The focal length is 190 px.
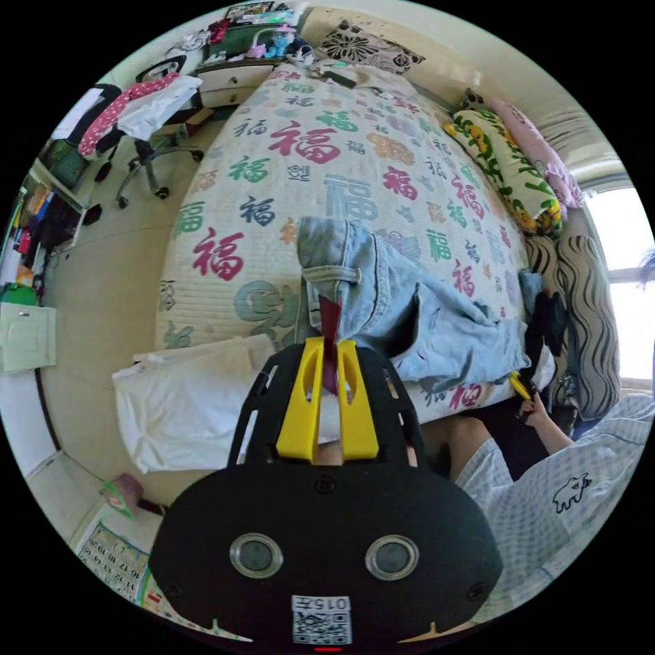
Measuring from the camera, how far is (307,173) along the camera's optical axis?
17.58 inches

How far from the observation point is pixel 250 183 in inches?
16.01

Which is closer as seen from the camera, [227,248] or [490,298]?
[227,248]

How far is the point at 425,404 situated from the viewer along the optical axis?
53.5 cm

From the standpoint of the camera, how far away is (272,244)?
1.394 feet

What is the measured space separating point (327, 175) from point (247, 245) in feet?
1.086

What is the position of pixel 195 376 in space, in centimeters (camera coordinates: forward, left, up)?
(24.0, 19.9, -6.4)

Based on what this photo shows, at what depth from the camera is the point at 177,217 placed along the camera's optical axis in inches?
14.36

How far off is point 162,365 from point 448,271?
0.798 meters

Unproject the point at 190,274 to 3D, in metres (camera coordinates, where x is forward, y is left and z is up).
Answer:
(0.369, 0.327, 0.140)

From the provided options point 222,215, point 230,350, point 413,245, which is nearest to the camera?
point 230,350

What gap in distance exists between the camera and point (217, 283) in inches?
15.37

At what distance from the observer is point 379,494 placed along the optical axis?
0.141ft

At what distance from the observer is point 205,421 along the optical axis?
9.18 inches

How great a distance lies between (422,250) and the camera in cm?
53.7

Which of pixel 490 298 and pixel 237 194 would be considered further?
pixel 490 298

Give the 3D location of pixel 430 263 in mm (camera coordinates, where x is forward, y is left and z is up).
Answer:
(543, -325, 228)

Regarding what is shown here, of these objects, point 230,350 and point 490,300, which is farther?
point 490,300

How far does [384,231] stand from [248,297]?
0.418 m

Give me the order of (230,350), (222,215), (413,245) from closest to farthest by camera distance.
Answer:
1. (230,350)
2. (222,215)
3. (413,245)

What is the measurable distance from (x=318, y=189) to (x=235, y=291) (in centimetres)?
36.7

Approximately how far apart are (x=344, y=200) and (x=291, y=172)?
0.180m

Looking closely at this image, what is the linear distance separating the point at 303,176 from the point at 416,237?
15.60 inches
